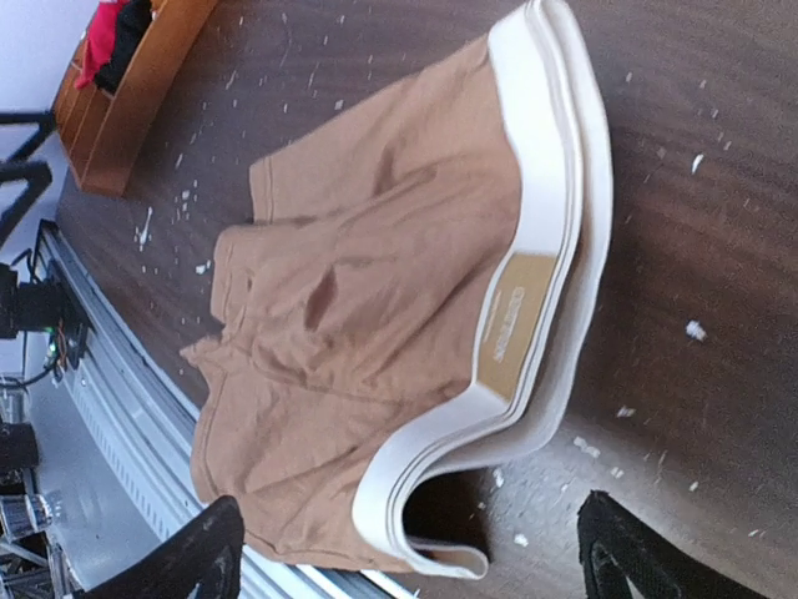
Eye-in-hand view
<question>lateral offset of the tan cloth at (350, 293) from the gripper fingers? Report lengths in centimeters. Tell me briefly.</question>
<answer>For the tan cloth at (350, 293): 2.6 cm to the left.</answer>
<question>For the hand to aim right at the tan cloth at (350, 293), up or down according to its camera? Answer in a sentence.</question>
<answer>The answer is up.</answer>
<question>Along the approach axis, how far is the tan cloth at (350, 293) ahead of the jaws? Report lengths in centimeters. Tell me briefly.</question>
<answer>Something like 11.3 cm.</answer>
